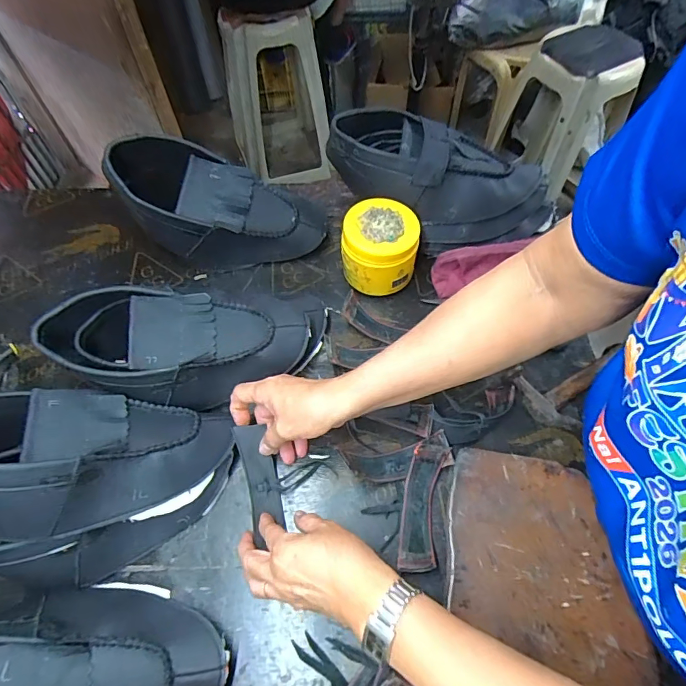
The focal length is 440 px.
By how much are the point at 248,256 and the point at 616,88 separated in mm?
1122

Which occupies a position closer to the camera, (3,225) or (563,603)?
(563,603)

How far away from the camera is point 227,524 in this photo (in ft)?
1.49

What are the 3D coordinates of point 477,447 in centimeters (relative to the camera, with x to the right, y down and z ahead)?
(14.9, 11.5, 48.6)

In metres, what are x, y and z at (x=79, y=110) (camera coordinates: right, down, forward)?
(-0.945, -0.836, 1.581)

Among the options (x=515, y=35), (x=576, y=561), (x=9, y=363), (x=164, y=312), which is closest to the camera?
(x=576, y=561)

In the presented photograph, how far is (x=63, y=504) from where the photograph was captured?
1.240 ft

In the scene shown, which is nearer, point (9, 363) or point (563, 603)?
point (563, 603)

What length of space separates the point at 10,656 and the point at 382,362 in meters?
0.39

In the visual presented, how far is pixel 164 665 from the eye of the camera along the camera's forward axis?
14.30 inches

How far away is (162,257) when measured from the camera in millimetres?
636

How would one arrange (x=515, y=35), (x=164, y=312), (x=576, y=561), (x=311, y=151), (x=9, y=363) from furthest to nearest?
1. (x=311, y=151)
2. (x=515, y=35)
3. (x=9, y=363)
4. (x=164, y=312)
5. (x=576, y=561)

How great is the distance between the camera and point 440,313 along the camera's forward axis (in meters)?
0.40

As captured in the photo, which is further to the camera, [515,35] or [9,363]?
[515,35]

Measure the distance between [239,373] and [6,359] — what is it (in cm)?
30.8

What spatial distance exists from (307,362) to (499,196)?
12.93 inches

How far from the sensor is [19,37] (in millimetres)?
1467

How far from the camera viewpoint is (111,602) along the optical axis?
40.5cm

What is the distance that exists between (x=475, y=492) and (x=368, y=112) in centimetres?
47.3

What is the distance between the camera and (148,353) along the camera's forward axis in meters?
0.45

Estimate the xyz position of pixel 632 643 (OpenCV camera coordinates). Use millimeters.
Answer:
(252, 262, 383)

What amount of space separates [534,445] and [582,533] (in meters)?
0.10

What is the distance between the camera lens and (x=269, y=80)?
6.106 ft
